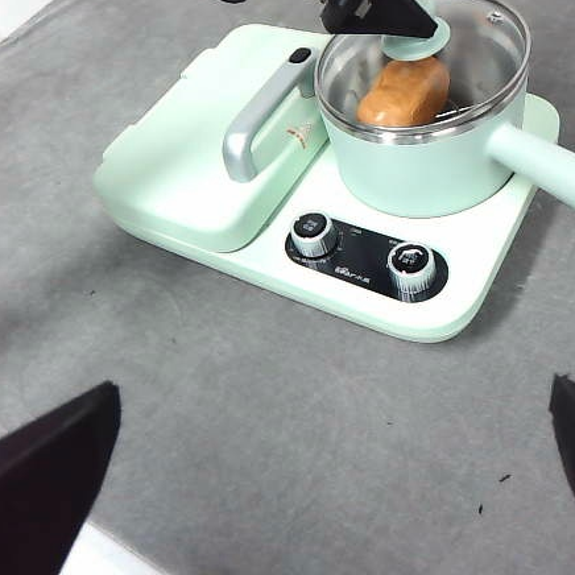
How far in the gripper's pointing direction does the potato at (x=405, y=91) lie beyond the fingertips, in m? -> about 0.337m
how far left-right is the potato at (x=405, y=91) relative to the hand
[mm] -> right 50mm
